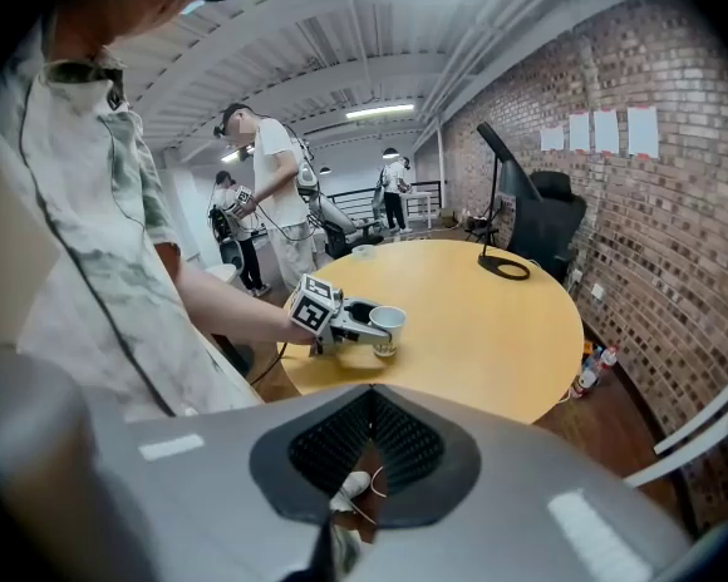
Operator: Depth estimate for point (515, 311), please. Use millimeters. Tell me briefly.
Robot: Relative to the camera, point (515, 311) sits at a depth of 418 millimetres.
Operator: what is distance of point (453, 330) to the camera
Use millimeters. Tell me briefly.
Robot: Point (453, 330) appears at a camera distance of 417 millimetres.
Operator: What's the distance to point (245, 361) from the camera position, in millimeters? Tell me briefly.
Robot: In camera coordinates, point (245, 361) has a depth of 1358 millimetres.
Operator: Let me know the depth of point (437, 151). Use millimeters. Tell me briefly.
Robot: From where the picture was taken, point (437, 151) is about 3645 millimetres away.
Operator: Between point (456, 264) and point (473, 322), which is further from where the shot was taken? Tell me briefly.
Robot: When point (473, 322) and point (456, 264) are compared by camera distance, the farther is point (456, 264).
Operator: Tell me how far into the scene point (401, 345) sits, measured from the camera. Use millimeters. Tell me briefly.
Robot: Point (401, 345) appears at a camera distance of 411 millimetres.
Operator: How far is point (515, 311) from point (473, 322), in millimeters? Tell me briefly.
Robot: Point (515, 311) and point (473, 322) sit about 134 millimetres from each other.
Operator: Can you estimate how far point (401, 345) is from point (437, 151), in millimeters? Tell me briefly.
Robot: In the real scene, point (437, 151) and point (401, 345) are separated by 4965 millimetres, point to point.
